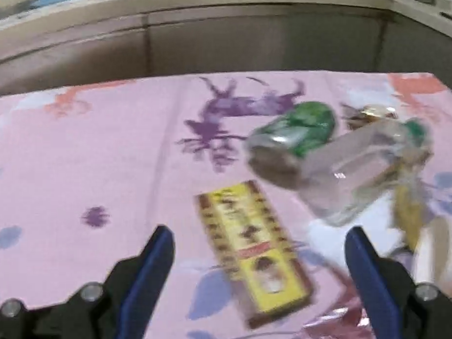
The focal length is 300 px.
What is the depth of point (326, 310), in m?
0.217
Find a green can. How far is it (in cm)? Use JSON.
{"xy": [282, 143], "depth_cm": 28.0}
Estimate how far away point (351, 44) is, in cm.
87.0
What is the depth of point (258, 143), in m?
0.294
